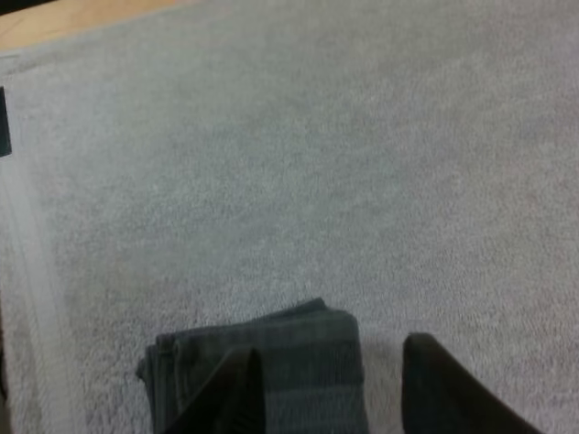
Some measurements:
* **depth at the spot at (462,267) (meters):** 0.355
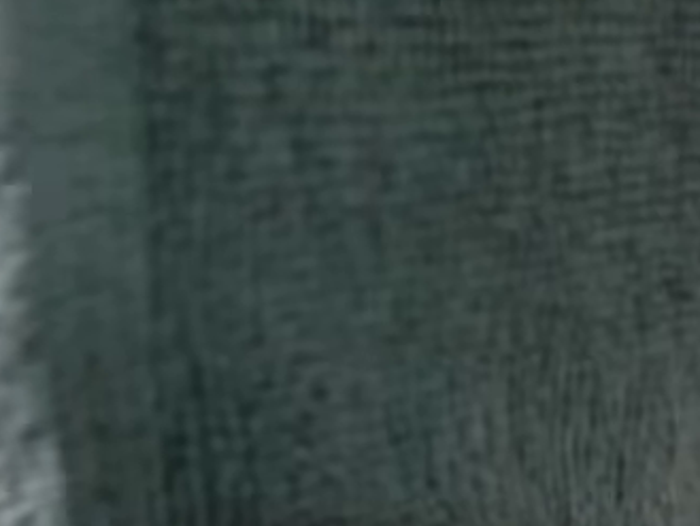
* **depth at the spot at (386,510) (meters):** 0.109
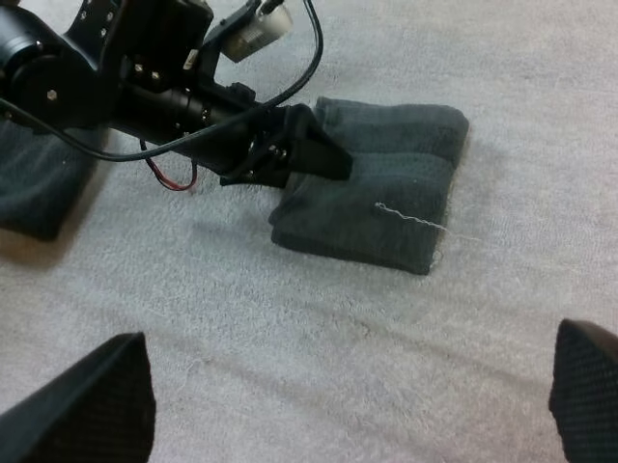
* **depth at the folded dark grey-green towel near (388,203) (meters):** 0.478
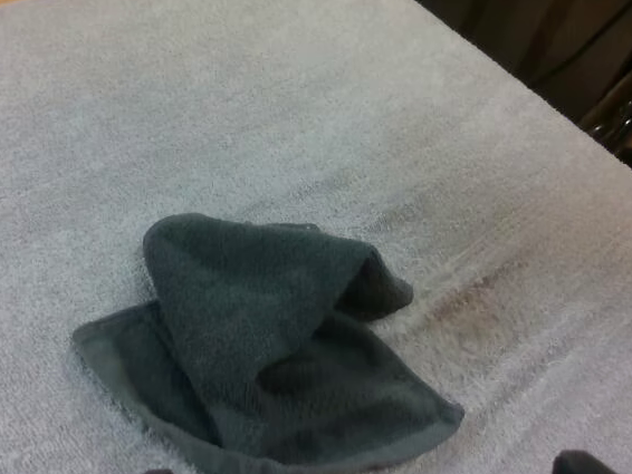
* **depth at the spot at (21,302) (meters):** 0.351
